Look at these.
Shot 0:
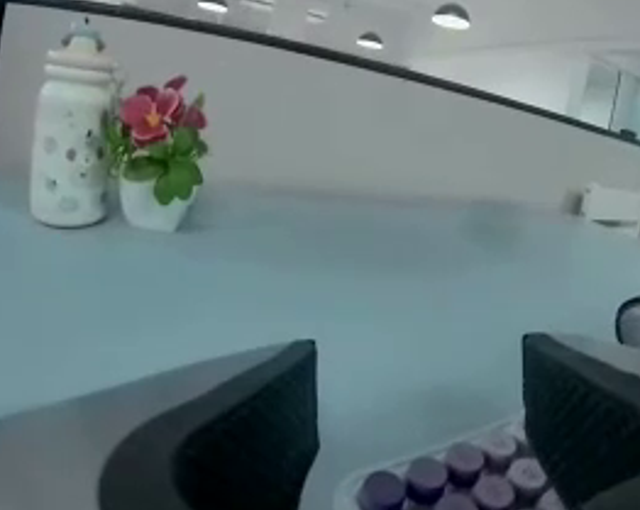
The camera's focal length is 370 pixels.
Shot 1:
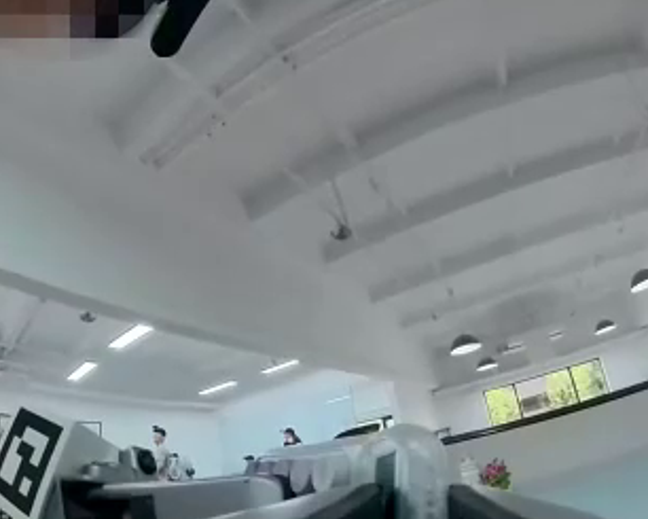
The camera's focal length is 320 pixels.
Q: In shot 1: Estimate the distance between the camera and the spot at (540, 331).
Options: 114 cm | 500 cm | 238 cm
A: 500 cm
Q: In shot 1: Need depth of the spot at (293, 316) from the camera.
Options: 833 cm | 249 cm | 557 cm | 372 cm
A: 372 cm
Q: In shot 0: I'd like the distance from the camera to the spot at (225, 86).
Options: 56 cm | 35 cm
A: 56 cm
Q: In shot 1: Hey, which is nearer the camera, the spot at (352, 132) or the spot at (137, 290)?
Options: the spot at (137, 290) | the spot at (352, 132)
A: the spot at (137, 290)
